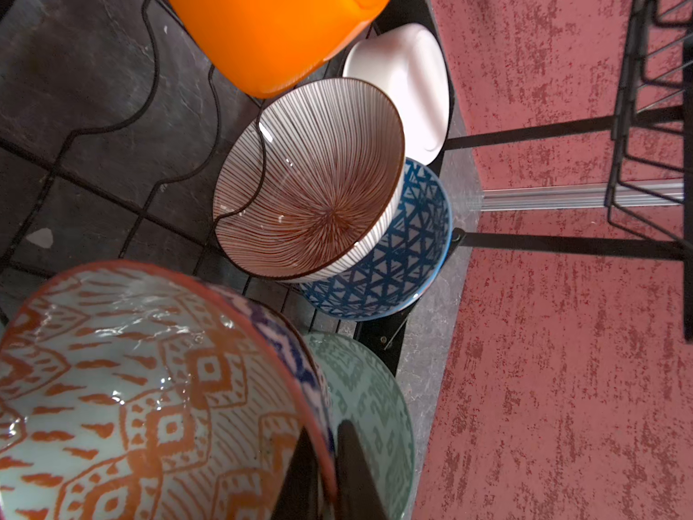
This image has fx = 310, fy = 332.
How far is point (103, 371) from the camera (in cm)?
11.8
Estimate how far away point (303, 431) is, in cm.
8.7
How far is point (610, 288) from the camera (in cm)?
55.1
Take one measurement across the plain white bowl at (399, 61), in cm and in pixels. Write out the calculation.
Real size ≈ 9.9 cm
Edge pixels: (374, 37), (446, 129)
Apparent size = √((446 - 374)² + (129 - 37)²) = 117 px
